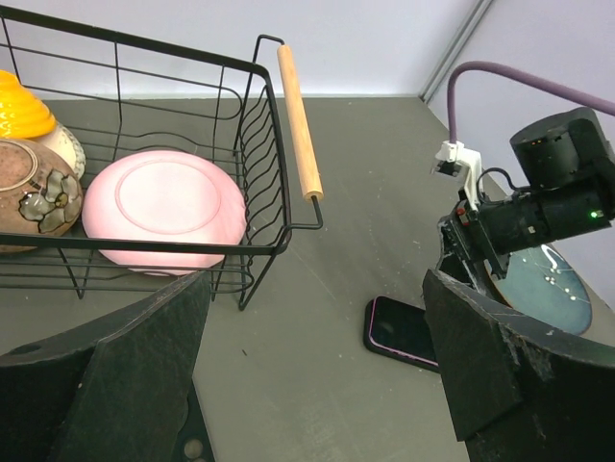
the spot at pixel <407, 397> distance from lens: 45.7 centimetres
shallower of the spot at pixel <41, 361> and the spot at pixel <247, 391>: The spot at pixel <41, 361>
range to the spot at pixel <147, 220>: 43.3 centimetres
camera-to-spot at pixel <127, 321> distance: 9.3 centimetres
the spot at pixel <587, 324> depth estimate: 60.1 centimetres
